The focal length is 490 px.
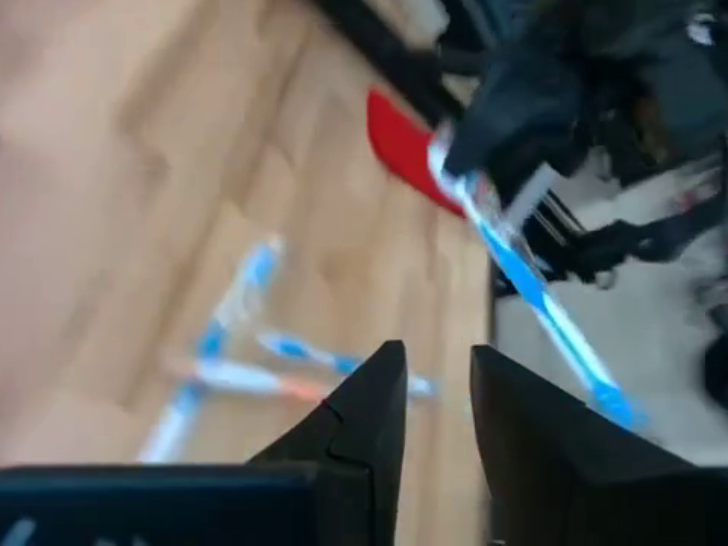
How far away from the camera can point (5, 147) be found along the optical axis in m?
0.268

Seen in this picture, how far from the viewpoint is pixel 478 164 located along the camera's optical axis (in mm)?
264

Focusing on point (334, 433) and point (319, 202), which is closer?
point (334, 433)

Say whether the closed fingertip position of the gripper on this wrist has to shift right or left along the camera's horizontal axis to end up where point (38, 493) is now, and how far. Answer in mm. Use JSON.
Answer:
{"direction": "left", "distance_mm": 41}

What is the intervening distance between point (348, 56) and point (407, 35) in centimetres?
14.8

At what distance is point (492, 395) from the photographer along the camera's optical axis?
0.287 feet

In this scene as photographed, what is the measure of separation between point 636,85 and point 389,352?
230mm

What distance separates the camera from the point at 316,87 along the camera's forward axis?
0.473 metres

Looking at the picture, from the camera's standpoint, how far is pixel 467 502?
1.386 ft

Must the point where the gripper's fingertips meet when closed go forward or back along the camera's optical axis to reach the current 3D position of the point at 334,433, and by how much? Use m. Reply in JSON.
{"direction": "back", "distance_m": 0.042}

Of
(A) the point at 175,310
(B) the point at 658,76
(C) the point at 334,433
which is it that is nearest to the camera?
(C) the point at 334,433

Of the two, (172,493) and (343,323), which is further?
(343,323)

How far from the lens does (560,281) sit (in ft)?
2.665

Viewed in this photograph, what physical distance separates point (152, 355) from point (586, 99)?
275 millimetres

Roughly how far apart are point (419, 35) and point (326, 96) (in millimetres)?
261

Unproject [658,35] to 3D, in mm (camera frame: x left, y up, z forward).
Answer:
(-144, 116, 231)

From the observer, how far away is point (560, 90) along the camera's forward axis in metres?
0.244

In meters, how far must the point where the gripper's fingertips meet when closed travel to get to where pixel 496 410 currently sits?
0.025

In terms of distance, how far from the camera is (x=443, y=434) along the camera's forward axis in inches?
16.96

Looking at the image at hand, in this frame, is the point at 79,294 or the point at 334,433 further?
the point at 79,294

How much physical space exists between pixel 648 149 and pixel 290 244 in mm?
250

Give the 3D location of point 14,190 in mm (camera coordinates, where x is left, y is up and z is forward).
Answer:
(181, 43, 264)

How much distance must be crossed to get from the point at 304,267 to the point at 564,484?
0.335 meters

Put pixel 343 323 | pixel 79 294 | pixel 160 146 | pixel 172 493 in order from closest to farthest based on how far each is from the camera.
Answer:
pixel 172 493
pixel 79 294
pixel 160 146
pixel 343 323

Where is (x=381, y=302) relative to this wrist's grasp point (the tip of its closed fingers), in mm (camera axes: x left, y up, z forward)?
(1, -6, 324)

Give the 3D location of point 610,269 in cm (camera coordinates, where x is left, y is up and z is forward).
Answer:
(-40.8, 0.6, 78.8)

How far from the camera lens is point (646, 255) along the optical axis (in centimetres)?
73.9
